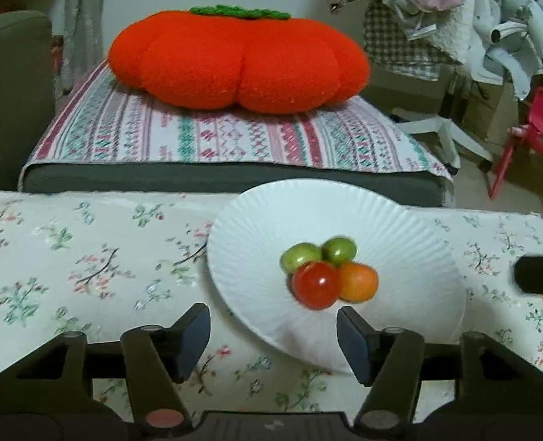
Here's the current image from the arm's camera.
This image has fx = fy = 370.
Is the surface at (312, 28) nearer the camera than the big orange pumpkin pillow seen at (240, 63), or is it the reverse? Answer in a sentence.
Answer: When the surface at (312, 28) and the big orange pumpkin pillow seen at (240, 63) are compared by distance to the camera, the closer is the big orange pumpkin pillow seen at (240, 63).
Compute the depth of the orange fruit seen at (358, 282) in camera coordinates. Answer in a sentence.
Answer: The distance from the camera to the orange fruit seen at (358, 282) is 28.1 cm.
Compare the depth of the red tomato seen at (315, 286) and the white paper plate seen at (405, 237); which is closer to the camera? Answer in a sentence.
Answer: Of the red tomato seen at (315, 286) and the white paper plate seen at (405, 237), the shallower in depth is the red tomato.
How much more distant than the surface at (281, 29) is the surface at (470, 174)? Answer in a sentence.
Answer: The surface at (470, 174) sits deeper in the scene than the surface at (281, 29), by 98.1 cm.
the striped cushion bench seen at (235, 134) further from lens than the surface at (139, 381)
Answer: Yes.
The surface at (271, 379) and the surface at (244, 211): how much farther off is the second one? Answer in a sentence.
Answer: The depth gap between the surface at (271, 379) and the farther surface at (244, 211) is 8.7 cm.
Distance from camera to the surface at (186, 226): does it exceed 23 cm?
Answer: Yes.
